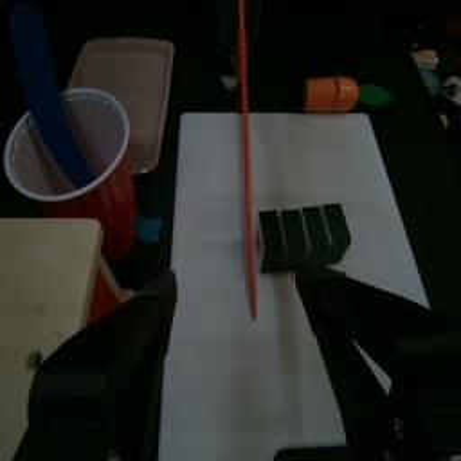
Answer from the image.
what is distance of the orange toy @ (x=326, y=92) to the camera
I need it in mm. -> 398 mm
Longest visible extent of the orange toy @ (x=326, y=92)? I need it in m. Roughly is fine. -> 0.08 m
